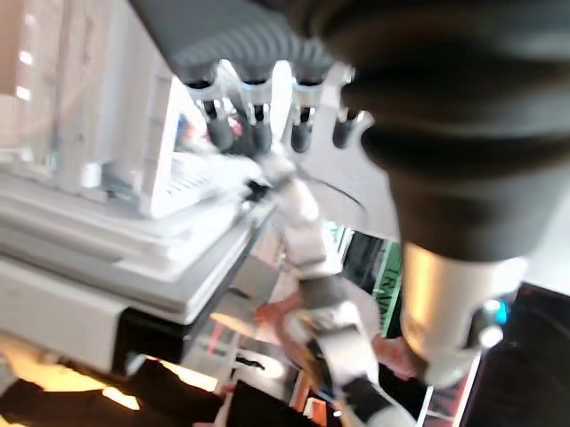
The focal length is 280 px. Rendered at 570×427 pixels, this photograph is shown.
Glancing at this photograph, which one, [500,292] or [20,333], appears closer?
[500,292]

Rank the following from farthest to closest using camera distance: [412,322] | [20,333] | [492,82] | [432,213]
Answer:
[20,333] → [412,322] → [432,213] → [492,82]

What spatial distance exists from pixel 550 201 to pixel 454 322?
1.83 inches

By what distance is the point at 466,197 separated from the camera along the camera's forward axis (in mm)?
61

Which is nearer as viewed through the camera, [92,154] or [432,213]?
[432,213]

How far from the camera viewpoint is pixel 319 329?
1.174ft

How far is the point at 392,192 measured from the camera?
0.253ft

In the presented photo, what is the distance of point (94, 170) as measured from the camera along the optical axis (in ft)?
0.71

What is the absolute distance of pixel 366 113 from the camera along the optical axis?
0.07 metres

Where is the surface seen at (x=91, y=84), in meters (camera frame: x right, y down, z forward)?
(-0.143, -0.104, 0.199)

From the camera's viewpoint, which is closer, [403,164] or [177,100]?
[403,164]

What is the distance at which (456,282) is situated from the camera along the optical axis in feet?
0.26

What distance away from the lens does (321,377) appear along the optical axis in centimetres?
35.8

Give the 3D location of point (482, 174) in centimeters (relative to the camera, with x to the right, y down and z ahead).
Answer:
(3.8, -1.1, 5.6)

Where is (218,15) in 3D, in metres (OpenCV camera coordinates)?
(-0.017, -0.052, 0.067)

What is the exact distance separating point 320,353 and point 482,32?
0.36 metres

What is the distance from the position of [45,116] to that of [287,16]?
0.23 meters

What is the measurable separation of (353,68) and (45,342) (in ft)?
0.67

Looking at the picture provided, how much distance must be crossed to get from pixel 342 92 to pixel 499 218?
0.153ft

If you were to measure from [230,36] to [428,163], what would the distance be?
0.199 feet

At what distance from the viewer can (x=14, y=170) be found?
22.4 cm

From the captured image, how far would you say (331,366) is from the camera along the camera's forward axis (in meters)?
0.35

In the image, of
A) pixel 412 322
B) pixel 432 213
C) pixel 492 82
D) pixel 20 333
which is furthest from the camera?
pixel 20 333
